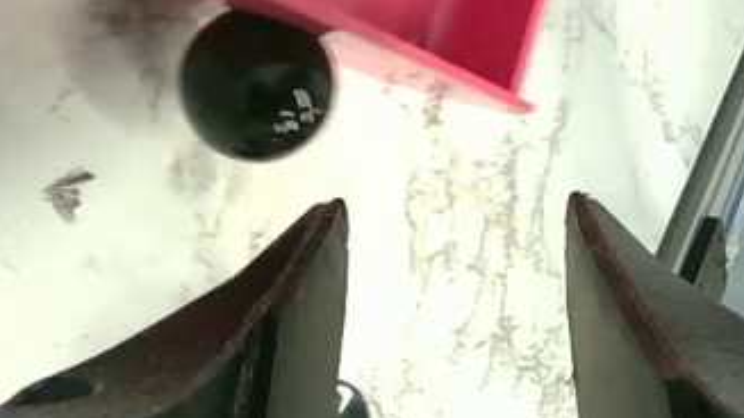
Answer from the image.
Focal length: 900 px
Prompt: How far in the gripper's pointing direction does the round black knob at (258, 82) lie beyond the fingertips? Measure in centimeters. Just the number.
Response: 2.8

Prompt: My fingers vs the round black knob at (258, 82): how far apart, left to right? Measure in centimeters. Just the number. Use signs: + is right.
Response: -3.7

